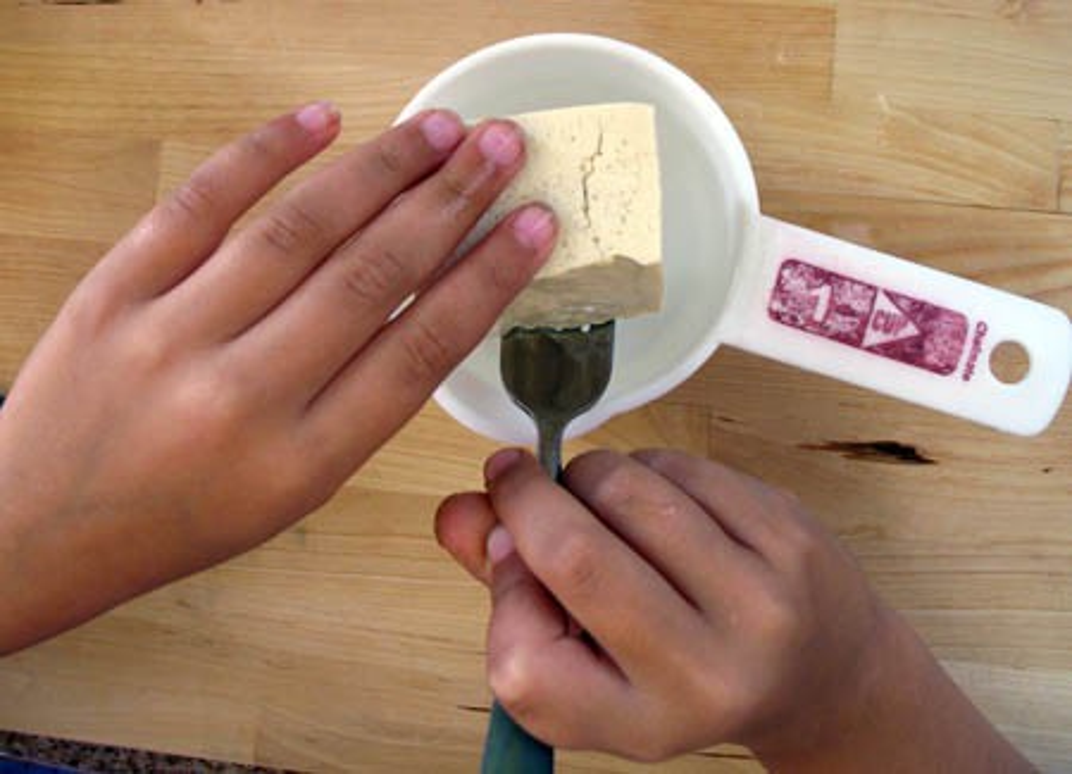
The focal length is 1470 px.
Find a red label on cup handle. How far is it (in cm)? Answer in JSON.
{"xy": [873, 320], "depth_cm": 38.1}
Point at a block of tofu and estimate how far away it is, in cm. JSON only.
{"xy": [591, 215], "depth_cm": 35.1}
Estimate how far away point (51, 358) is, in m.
0.352
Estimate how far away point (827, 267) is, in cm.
38.1
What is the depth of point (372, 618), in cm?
42.9
